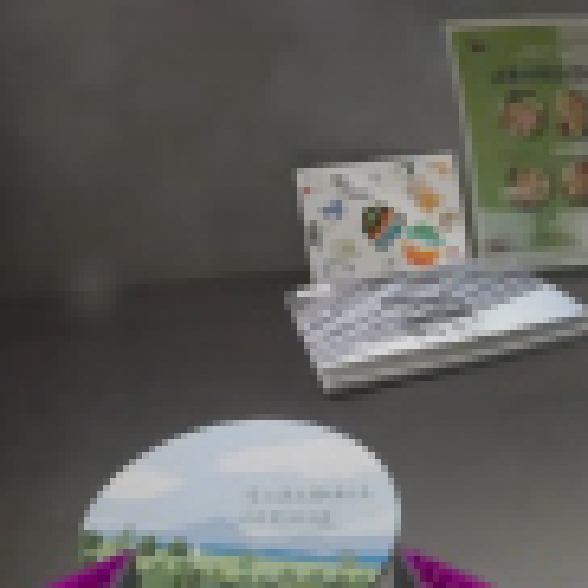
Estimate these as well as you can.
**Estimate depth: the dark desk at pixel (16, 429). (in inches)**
Approx. 19.6 inches

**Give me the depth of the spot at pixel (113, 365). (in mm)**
Approx. 605 millimeters

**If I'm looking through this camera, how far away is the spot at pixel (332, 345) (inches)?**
Approx. 21.6 inches

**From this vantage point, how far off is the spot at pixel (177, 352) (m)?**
Approx. 0.617 meters

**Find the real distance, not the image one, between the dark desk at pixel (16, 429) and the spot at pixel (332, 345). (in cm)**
Approx. 32.5 centimeters

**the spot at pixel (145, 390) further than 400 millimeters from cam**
Yep

